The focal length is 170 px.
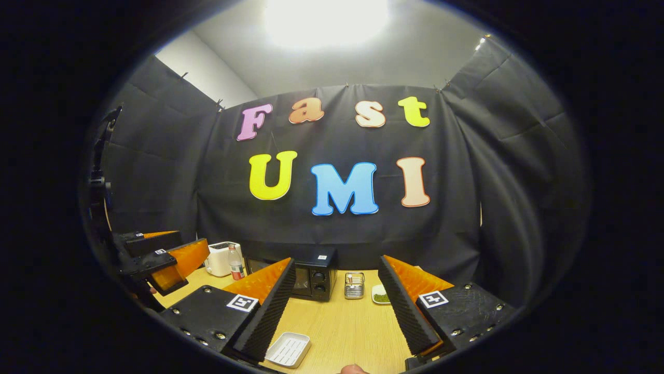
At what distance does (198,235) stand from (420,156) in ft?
5.349

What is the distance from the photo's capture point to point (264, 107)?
3.376 feet

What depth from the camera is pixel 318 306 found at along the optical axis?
444 millimetres

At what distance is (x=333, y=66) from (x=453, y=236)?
7.455ft

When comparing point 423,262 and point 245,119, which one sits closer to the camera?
point 423,262

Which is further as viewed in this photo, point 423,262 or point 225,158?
point 225,158

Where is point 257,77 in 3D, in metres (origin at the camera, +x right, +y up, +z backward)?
(-1.133, 1.899, -1.734)

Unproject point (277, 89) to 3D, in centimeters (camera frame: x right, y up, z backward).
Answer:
(-89.5, 180.9, -207.4)

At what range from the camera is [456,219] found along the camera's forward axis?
706 millimetres

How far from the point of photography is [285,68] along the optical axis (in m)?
1.643

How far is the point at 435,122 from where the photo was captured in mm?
863

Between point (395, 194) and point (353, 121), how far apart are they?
554 millimetres

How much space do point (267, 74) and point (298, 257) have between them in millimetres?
2593

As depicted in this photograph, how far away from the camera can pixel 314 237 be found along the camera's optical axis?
0.849m

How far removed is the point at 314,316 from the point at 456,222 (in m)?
0.823

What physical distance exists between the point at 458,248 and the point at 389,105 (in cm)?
108.9

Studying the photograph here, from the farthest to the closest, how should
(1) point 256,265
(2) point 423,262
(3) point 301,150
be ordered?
(3) point 301,150
(2) point 423,262
(1) point 256,265

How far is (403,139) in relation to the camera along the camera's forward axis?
34.45 inches

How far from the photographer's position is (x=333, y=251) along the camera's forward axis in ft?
2.120

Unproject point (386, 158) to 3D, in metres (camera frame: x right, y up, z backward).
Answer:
(0.289, 0.199, -0.867)

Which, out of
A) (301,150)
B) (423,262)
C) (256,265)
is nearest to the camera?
(256,265)

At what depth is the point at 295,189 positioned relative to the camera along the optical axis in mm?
899

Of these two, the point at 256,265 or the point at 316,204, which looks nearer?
the point at 256,265
